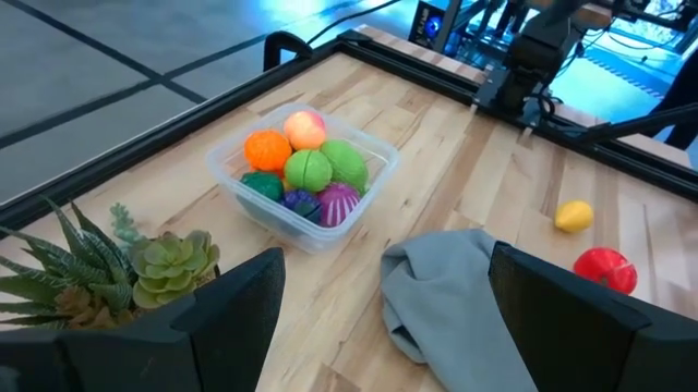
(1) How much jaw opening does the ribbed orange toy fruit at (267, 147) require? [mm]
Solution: 51 mm
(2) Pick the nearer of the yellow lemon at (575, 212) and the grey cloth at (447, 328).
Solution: the grey cloth
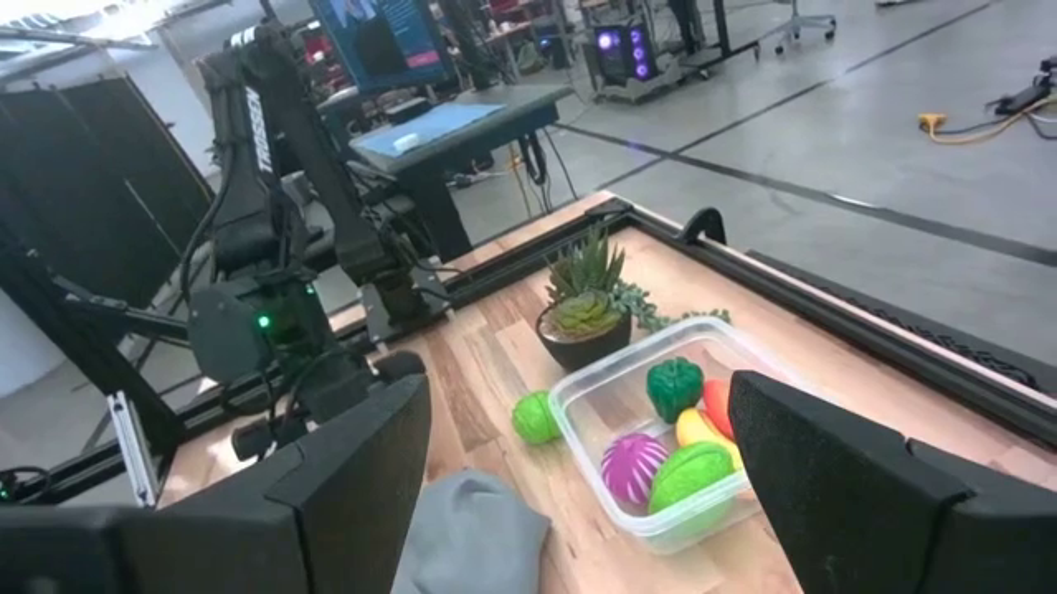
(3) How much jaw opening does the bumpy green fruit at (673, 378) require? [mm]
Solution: 49 mm
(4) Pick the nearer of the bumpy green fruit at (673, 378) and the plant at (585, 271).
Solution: the bumpy green fruit
